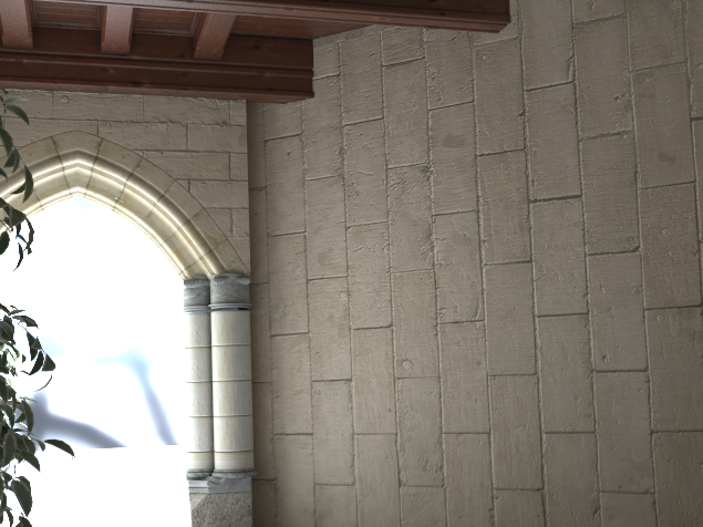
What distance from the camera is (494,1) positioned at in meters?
5.47

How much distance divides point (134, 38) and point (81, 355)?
281cm

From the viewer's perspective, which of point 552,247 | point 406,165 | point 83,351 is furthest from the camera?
point 83,351

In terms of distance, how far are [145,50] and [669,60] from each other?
3.21m

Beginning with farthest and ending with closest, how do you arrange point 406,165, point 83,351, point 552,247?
1. point 83,351
2. point 406,165
3. point 552,247

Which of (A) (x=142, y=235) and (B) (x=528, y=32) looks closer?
(B) (x=528, y=32)

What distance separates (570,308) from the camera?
18.6 feet

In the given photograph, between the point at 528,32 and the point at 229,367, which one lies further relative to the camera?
the point at 229,367

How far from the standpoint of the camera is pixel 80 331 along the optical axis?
7.99 m

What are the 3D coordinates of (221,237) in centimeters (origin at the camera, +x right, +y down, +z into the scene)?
(-86, -17, 652)

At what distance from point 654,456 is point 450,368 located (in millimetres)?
1317

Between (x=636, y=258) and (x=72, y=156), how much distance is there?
139 inches

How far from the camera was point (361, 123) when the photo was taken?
256 inches

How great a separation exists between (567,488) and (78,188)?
364 cm

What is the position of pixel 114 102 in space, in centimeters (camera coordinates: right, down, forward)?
(-154, -104, 646)

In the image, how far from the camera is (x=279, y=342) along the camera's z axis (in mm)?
6628

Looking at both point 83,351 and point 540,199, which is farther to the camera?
point 83,351

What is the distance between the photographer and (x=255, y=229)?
6.82 metres

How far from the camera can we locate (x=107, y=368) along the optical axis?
26.3 feet

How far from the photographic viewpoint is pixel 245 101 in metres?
6.70

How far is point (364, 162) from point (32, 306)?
321 cm

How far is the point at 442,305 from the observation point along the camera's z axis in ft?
19.9

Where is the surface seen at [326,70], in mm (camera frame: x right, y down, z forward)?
(-171, -1283, 6665)
